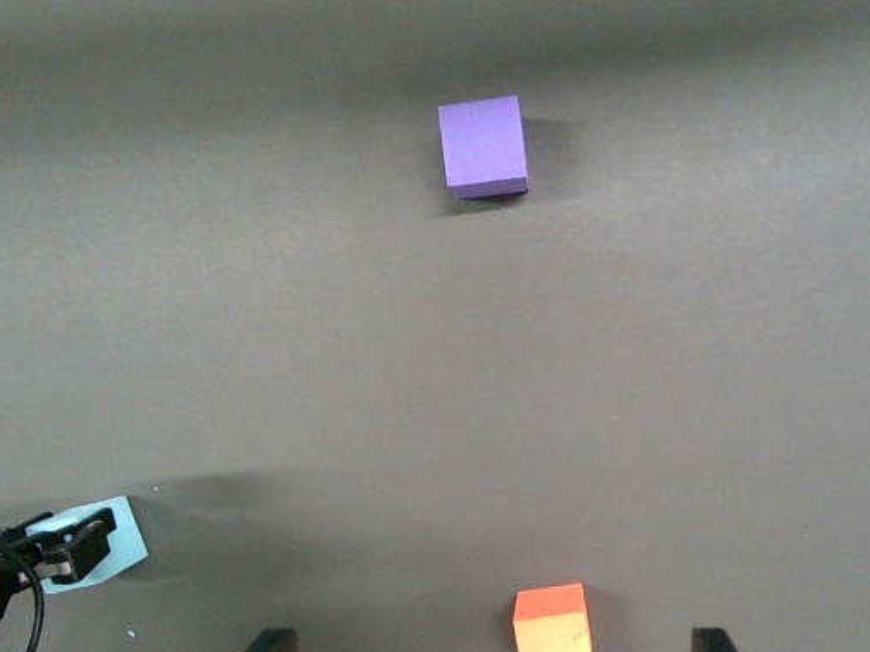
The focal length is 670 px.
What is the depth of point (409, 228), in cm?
57.6
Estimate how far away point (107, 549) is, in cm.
56.9
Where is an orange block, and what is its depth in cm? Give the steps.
Pixel: (549, 616)
Edges: (517, 641), (589, 631)
Apparent size = √((589 - 517)² + (641 - 631)²) = 73 px
Actual size ≈ 6.1 cm
Depth = focal length · actual size / apparent size = 670 · 6.1 / 73 = 56.0 cm
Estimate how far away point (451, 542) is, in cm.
61.6
